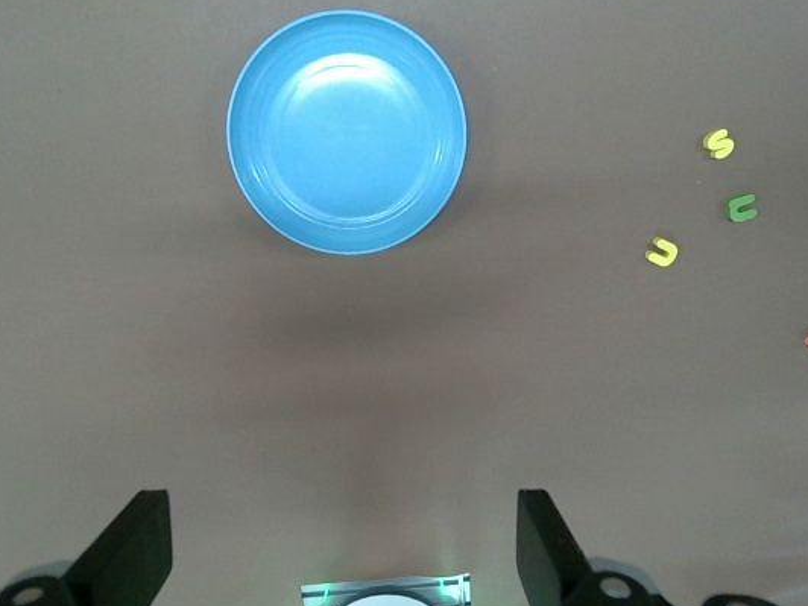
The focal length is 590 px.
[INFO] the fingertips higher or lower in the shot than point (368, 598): higher
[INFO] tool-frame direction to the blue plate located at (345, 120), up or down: up
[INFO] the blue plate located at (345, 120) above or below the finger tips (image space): above
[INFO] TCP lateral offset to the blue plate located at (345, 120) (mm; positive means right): -22
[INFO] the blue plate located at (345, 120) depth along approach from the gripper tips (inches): 13.8
